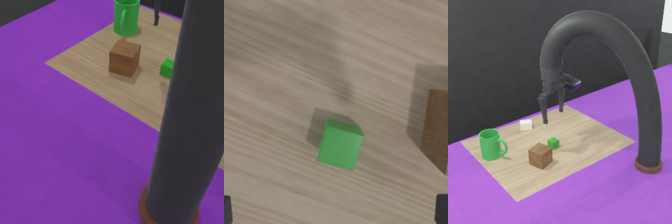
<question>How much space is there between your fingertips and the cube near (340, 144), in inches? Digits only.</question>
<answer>3.5</answer>
